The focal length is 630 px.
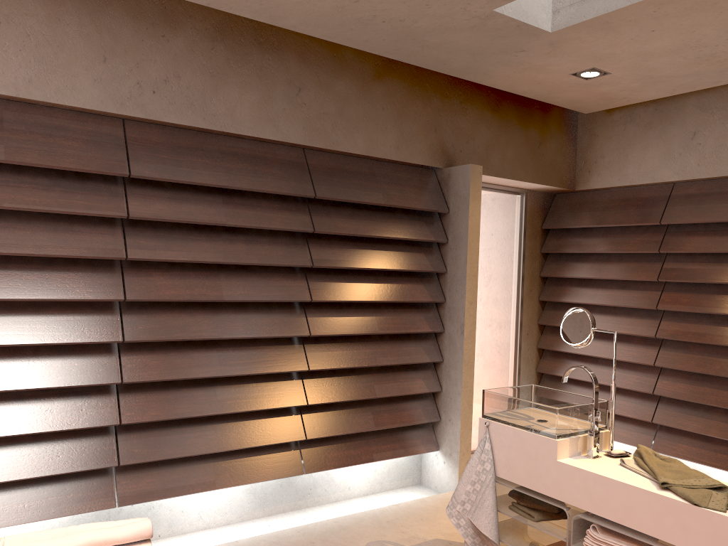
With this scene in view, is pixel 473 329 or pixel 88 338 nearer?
pixel 88 338

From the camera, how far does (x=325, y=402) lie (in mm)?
3506

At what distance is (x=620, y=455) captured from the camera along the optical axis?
8.33ft

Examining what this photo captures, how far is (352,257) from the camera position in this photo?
11.9 ft

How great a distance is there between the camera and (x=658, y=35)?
3.01 m

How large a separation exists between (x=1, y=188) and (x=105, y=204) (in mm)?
408

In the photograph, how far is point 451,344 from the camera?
3.95 metres

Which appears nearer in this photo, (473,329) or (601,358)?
(473,329)

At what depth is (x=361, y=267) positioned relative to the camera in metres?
3.62

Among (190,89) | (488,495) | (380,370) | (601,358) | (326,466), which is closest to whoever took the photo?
(488,495)

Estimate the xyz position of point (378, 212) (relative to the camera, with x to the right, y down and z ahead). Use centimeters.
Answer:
(9, -36, 378)

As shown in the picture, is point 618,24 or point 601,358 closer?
point 618,24

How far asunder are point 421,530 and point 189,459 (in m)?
1.24

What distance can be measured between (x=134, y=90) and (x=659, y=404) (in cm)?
374

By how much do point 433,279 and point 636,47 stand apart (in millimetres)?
1726

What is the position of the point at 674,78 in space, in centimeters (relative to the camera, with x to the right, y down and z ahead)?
(179, -112, 364)

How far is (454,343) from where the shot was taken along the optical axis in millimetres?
3931

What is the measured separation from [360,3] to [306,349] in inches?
70.5

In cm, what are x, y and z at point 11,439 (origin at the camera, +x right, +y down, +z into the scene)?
(-151, 71, 270)

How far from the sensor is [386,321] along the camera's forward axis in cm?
378

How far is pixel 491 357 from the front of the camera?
4764 millimetres

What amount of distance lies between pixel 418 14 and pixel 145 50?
4.23 ft

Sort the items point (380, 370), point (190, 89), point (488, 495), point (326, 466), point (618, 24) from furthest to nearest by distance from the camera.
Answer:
point (380, 370) → point (326, 466) → point (190, 89) → point (618, 24) → point (488, 495)
